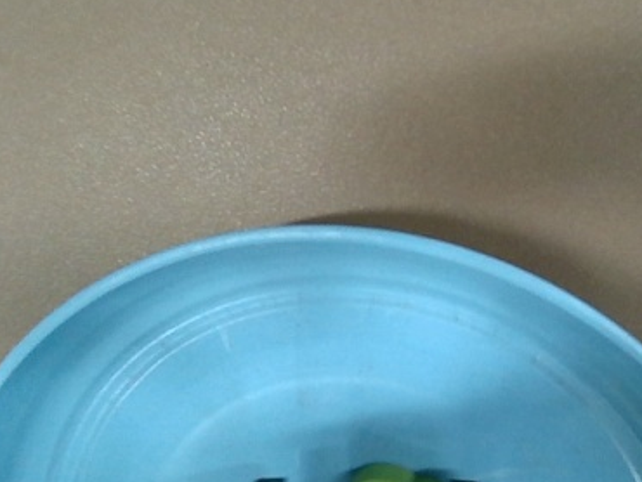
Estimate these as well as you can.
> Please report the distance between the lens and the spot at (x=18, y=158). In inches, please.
Roughly 7 inches.
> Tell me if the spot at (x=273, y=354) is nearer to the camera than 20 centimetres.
Yes
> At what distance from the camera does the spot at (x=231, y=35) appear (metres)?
Estimated at 0.16 metres.
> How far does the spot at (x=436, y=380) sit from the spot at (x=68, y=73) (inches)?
Roughly 5 inches in a straight line.
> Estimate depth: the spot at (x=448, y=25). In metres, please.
The spot at (x=448, y=25) sits about 0.15 metres away.
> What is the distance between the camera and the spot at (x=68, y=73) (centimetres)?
17 centimetres or so.
